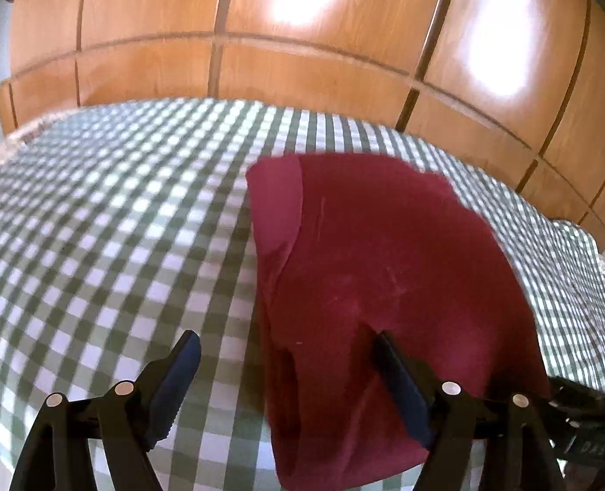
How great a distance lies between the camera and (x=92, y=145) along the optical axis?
0.989ft

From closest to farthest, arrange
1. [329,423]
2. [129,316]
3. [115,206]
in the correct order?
[329,423], [129,316], [115,206]

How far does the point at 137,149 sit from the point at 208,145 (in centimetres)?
10.4

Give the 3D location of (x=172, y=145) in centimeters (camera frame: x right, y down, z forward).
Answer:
(-17.9, -14.5, 32.9)

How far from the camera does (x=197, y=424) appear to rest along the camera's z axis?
131 millimetres

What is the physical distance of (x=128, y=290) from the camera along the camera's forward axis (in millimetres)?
179

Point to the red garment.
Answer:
[376,280]

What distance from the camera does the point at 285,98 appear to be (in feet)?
1.615

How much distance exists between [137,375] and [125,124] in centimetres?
41.1

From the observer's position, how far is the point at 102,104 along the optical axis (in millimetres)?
458

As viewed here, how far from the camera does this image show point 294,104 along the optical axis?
500 millimetres

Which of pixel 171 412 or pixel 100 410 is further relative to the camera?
pixel 171 412

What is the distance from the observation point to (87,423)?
0.048m

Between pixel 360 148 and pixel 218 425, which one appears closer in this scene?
pixel 218 425

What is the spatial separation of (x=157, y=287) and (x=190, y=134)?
26.7cm

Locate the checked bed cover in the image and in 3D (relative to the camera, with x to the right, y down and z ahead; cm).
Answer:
(84, 245), at (-20.5, -0.4, 19.3)

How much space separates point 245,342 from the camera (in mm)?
178

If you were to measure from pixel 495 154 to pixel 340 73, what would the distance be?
425mm

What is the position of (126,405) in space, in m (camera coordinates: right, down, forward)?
(-0.052, 0.047, 0.057)
